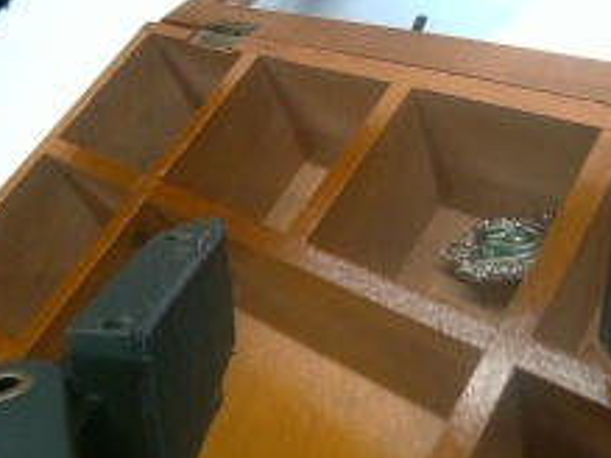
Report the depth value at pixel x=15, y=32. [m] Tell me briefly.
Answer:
Pixel x=15, y=32 sits about 0.426 m away.
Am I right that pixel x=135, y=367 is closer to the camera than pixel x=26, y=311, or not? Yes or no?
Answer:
Yes.
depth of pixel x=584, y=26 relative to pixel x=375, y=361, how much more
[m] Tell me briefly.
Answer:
Looks like 0.045 m.
